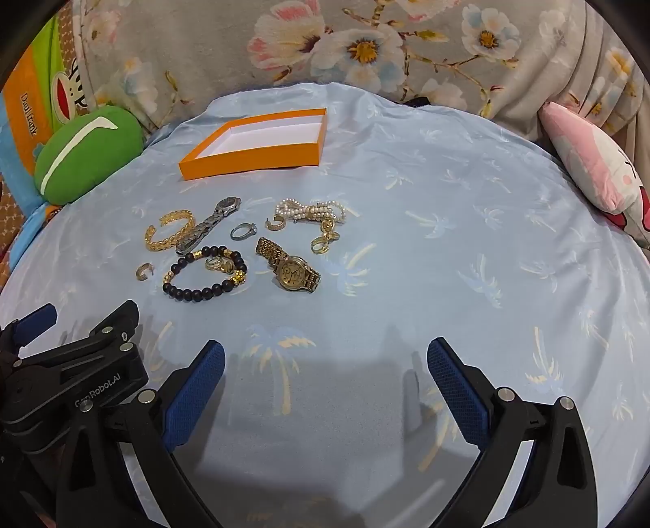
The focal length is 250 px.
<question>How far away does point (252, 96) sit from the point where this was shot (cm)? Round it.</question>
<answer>Point (252, 96) has a depth from the camera of 46 cm.</answer>
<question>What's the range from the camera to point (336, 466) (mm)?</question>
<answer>From where the picture was taken, point (336, 466) is about 92 mm away.</answer>
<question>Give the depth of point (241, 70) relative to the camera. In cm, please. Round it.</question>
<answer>The z-distance from the camera to point (241, 70) is 42 cm.</answer>
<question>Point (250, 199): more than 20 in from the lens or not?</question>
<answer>no</answer>
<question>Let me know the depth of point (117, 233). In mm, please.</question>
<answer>The camera sees point (117, 233) at a depth of 233 mm.</answer>
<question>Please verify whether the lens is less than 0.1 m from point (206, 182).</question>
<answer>no</answer>
